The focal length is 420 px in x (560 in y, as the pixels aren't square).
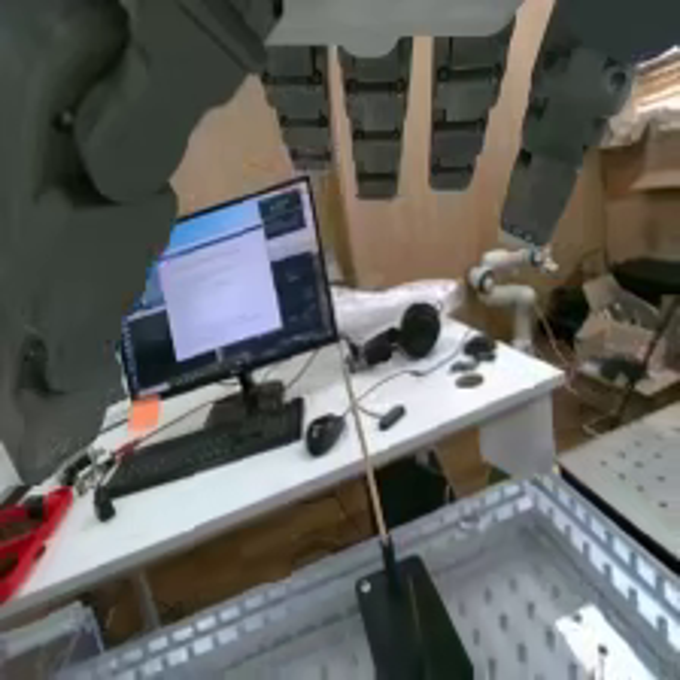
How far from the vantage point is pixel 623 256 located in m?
2.942

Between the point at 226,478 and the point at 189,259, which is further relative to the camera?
the point at 189,259

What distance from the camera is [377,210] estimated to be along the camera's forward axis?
103.49 inches

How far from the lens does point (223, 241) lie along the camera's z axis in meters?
1.038

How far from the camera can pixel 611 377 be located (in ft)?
6.413

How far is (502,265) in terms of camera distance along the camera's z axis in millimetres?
2641

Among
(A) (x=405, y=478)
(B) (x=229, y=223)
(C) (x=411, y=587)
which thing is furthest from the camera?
(A) (x=405, y=478)

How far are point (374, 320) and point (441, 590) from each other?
31.55 inches

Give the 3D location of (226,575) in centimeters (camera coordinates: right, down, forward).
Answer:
(-50.3, 75.9, 176.0)

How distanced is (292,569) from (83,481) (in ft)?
3.178

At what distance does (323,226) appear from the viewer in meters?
2.868

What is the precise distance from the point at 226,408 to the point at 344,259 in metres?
1.784

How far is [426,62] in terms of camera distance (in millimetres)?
2571

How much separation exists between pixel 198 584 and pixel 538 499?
5.527 ft

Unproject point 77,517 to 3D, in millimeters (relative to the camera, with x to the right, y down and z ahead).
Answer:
(-539, 272, 832)

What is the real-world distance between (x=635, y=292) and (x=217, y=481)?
2.365 metres

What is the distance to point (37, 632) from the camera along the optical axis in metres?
0.382

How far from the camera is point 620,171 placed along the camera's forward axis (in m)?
2.864

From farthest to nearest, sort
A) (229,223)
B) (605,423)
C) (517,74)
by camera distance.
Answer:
(517,74)
(605,423)
(229,223)

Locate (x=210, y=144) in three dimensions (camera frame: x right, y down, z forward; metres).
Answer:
(-0.849, -0.932, 2.636)

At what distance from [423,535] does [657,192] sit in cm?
302.2

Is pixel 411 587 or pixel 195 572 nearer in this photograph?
pixel 411 587
